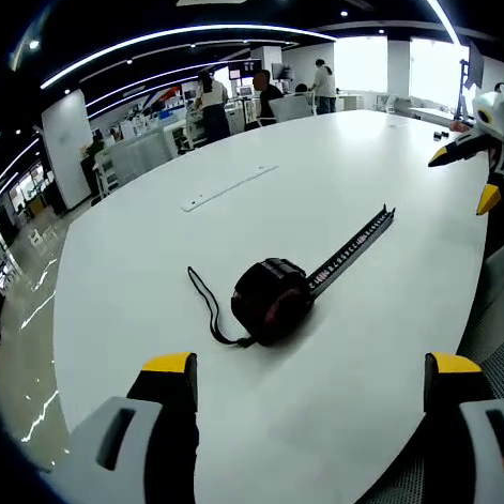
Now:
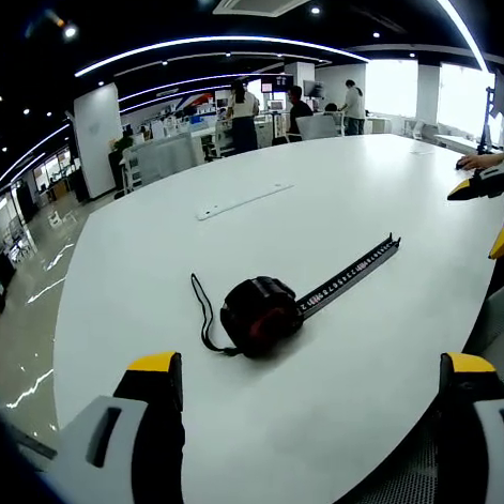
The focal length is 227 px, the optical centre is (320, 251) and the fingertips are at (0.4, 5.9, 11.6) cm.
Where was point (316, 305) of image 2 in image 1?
[323, 282]
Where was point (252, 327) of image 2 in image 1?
[267, 312]
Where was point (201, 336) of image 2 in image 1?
[211, 330]
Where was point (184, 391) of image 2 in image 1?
[199, 391]
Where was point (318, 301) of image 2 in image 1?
[325, 278]
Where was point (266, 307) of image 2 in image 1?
[281, 289]
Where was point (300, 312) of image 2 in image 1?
[311, 291]
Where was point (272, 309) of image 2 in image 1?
[286, 291]
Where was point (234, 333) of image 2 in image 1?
[248, 321]
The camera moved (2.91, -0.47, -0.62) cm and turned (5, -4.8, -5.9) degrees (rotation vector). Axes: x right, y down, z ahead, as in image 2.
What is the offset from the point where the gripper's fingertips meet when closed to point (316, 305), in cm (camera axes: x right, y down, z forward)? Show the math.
In image 1: (323, 282)
Lens distortion: small
With the camera's turn undone = (323, 282) rotated by (-5, 4.8, 5.9) degrees = (338, 304)
Disparity in x = 338 - 316 = 22 px
Pixels from centre = 338 - 320 = 18 px
Depth = (focal length · move right - pixels from centre · move ahead) / disparity = (227 · 2.91 - 18 · (-0.62)) / 22 = (660.57 - (-11.16)) / 22 = 671.73 / 22 = 30.5 cm
Right of the camera ≈ -0.6 cm
Down from the camera ≈ 7.4 cm
Offset = (right, down, depth) - fingertips = (-0.6, 7.4, 30.5) - (0.4, 5.9, 11.6) = (-1.0, 1.5, 18.9) cm
Would the fingertips close on that exact spot? no
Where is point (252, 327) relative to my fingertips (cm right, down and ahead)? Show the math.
In image 1: (267, 312)
Lens distortion: too large to triangulate
Depth ≈ 20.9 cm
Right of the camera ≈ -6.8 cm
Down from the camera ≈ 7.6 cm
Offset = (right, down, depth) - fingertips = (-6.8, 7.6, 20.9) - (0.4, 5.9, 11.6) = (-7.2, 1.7, 9.3) cm
Would the fingertips close on that exact spot? no
